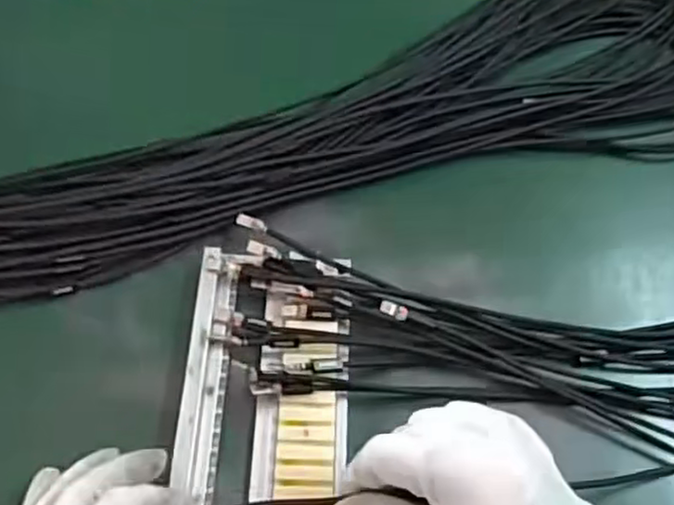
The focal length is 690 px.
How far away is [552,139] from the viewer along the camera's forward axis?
1.800ft

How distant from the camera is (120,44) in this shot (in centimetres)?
70.7

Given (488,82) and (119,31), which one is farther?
(119,31)

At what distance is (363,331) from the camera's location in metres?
0.450

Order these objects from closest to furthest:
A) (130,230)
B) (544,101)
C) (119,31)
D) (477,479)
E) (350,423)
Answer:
1. (477,479)
2. (350,423)
3. (130,230)
4. (544,101)
5. (119,31)

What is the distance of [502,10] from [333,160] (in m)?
0.222

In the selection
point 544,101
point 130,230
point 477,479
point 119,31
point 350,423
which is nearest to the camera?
point 477,479

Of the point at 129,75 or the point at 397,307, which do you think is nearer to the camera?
the point at 397,307

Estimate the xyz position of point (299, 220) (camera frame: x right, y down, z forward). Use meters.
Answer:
(-0.027, -0.022, 0.498)

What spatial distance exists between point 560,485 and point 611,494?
0.097 m

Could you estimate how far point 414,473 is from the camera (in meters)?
0.312

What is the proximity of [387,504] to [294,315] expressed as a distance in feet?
0.503

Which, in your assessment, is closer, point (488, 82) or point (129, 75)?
point (488, 82)

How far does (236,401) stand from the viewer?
422 mm

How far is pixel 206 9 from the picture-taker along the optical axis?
71.1 cm

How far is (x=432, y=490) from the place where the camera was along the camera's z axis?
30.8 cm

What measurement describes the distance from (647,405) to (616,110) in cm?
24.7

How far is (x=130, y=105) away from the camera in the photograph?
0.734 meters

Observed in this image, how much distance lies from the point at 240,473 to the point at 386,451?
11.6 cm

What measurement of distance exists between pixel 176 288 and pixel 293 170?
0.399 ft

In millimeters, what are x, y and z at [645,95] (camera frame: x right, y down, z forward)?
(250, -125, 565)

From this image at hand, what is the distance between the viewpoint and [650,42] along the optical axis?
59.8cm

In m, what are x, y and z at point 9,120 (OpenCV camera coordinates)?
(-0.320, -0.127, 0.686)
